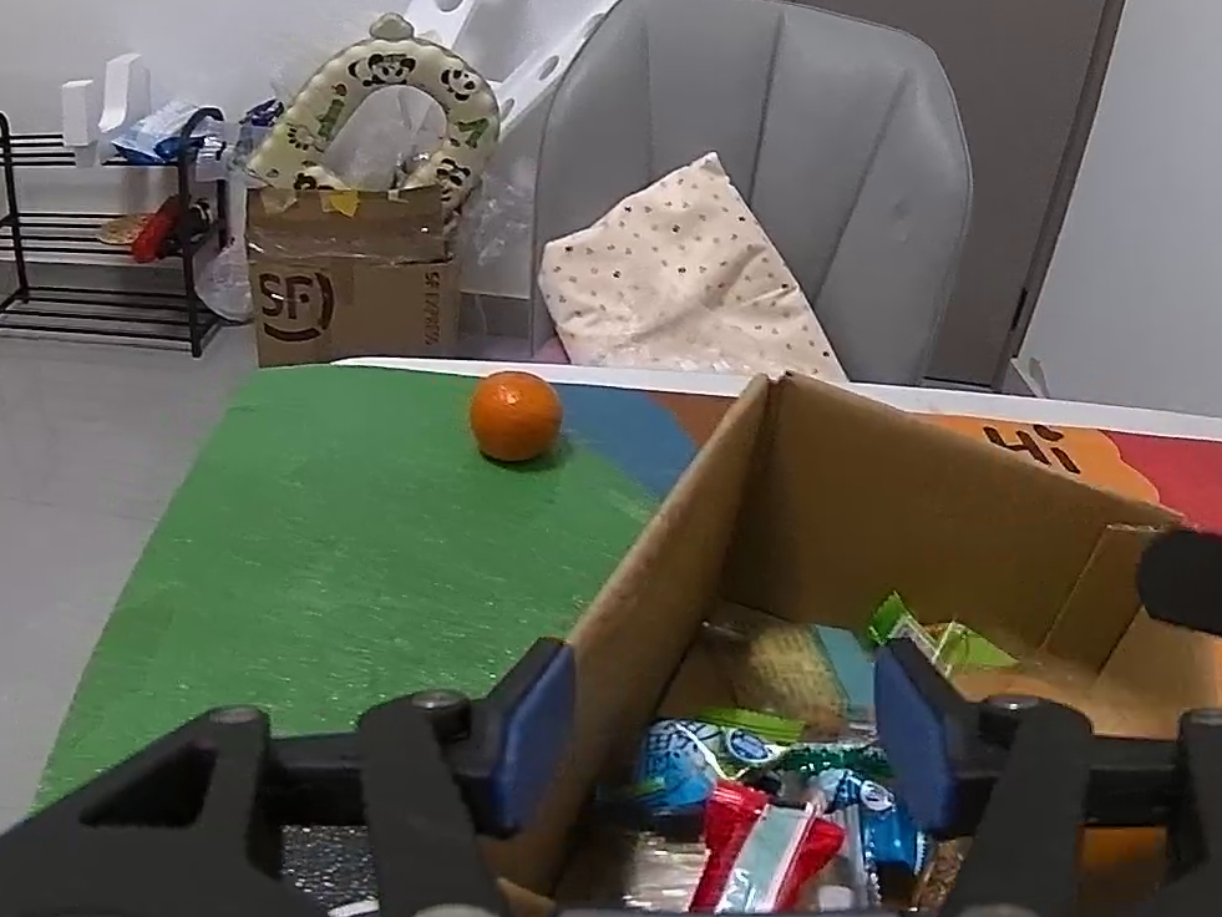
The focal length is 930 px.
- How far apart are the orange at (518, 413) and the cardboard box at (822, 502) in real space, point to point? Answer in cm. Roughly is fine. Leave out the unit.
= 16
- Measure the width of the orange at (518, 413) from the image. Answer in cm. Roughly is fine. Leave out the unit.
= 4
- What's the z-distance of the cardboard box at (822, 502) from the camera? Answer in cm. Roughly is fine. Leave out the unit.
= 33
